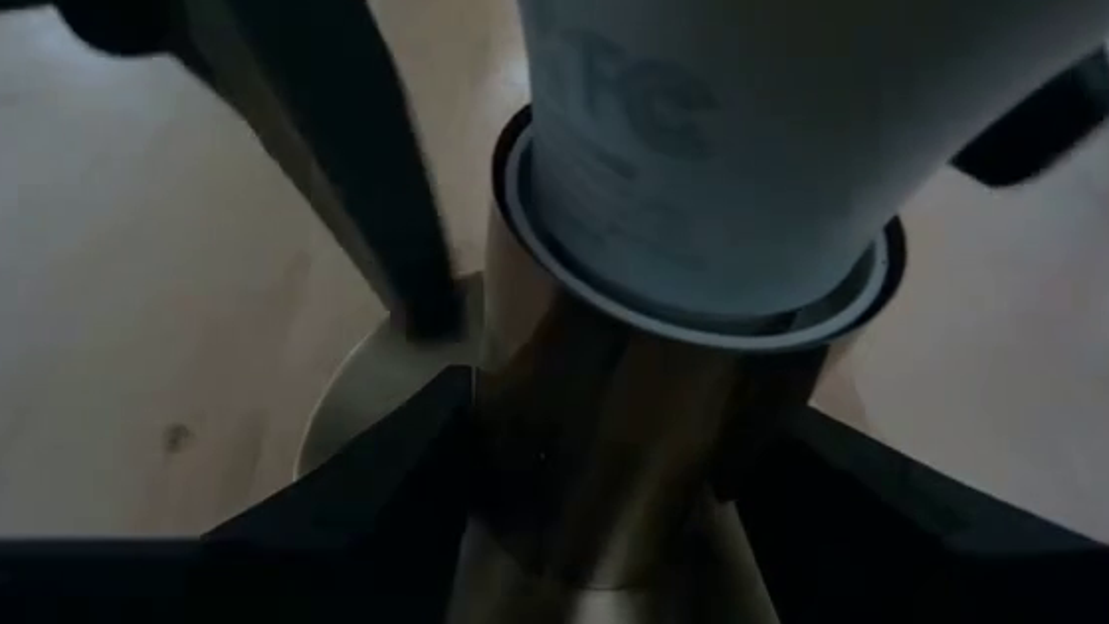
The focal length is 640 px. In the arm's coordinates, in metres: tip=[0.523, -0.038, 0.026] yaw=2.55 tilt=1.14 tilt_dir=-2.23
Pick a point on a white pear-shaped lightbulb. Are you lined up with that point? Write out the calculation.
White pear-shaped lightbulb: pixel (694, 129)
Spot straight below the gripper: (573, 475)
Gap right in the image ≈ -0.007 m, ignoring height (the point only appears right of the landing spot because of the viewpoint)
Gap up in the image ≈ -0.022 m, ignoring height (the point only appears above the landing spot because of the viewpoint)
Image right, in the arm's axes = (cos(yaw), sin(yaw)) = (cos(2.55), sin(2.55)) = (-0.830, 0.558)
Image up, in the arm's axes = (-sin(yaw), cos(yaw)) = (-0.558, -0.830)
Move = gap right × image right + gap up × image up = -0.007 × (-0.830, 0.558) + (-0.022) × (-0.558, -0.830) = (0.018, 0.014) m
Goal = tip + move = (0.523, -0.038) + (0.018, 0.014) = (0.541, -0.024) m
Length of the move = √(0.018² + 0.014²) = 0.023 m
Lined up (within 0.02 m)? 0.023 ≥ 0.02, so no
